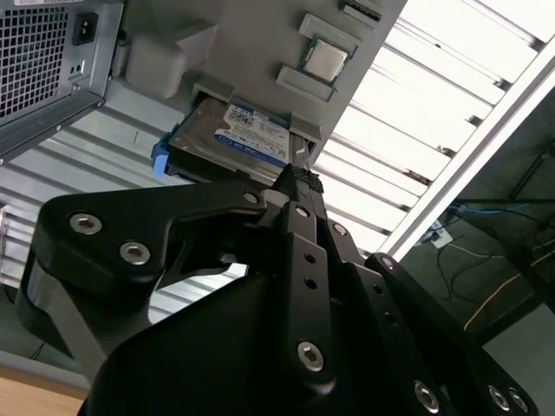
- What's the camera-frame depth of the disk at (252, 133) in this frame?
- About 27.9 centimetres.
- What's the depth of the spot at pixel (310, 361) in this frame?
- About 6.3 centimetres.
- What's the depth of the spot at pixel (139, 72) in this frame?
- About 19.9 centimetres.
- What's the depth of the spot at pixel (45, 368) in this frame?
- About 98.0 centimetres.
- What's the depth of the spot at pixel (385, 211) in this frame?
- About 41.6 centimetres.
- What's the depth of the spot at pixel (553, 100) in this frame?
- About 110.5 centimetres.
